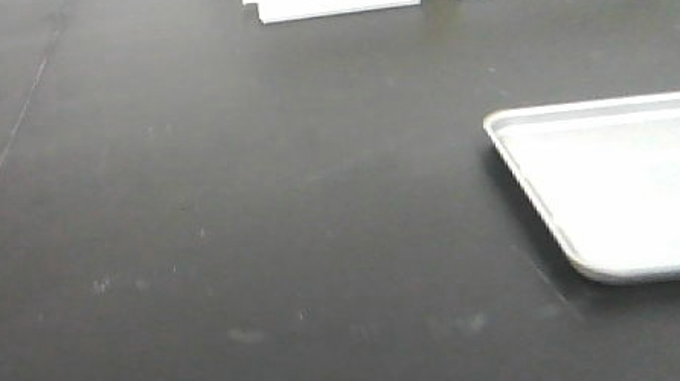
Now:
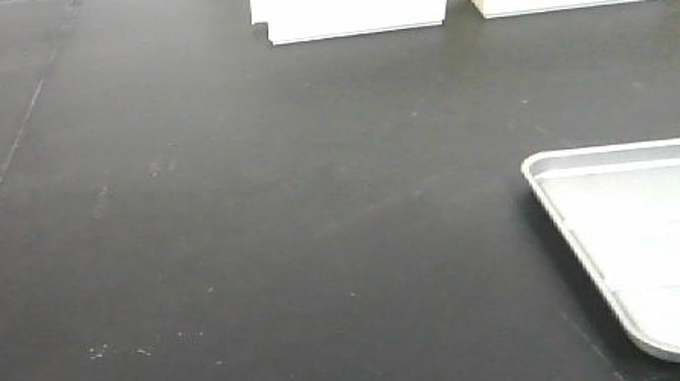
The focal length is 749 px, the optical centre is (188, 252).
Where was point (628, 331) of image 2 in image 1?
[571, 259]
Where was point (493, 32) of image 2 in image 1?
[466, 10]
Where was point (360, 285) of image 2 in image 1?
[336, 227]
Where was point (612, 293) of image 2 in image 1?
[558, 228]
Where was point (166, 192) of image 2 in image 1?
[162, 152]
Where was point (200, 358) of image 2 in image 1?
[192, 288]
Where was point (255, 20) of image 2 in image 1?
[246, 1]
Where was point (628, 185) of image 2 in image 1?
[580, 139]
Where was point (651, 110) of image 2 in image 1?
[607, 76]
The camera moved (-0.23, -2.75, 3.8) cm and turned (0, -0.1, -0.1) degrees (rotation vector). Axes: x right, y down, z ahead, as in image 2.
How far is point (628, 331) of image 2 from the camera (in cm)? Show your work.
Same point in image 1: (571, 259)
Lens distortion: small
With the camera's turn undone = (571, 259) rotated by (0, 0.1, 0.1) degrees = (573, 260)
Parallax in y = 260 - 331 = -71 px
Pixels from centre = 260 - 252 = 8 px
Depth = (focal length * move down - pixels from centre * move ahead) / parallax = (749 * (-2.75) - 8 * 3.8) / (-71) = (-2059.75 - 30.4) / (-71) = -2090.15 / (-71) = 29.4 cm
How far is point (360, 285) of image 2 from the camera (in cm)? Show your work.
Same point in image 1: (336, 227)
Lens distortion: small
With the camera's turn undone = (336, 227) rotated by (0, 0.1, 0.1) degrees = (337, 227)
Parallax in y = 227 - 285 = -58 px
Pixels from centre = 227 - 252 = -25 px
Depth = (focal length * move down - pixels from centre * move ahead) / parallax = (749 * (-2.75) - (-25) * 3.8) / (-58) = (-2059.75 - (-95)) / (-58) = -1964.75 / (-58) = 33.9 cm
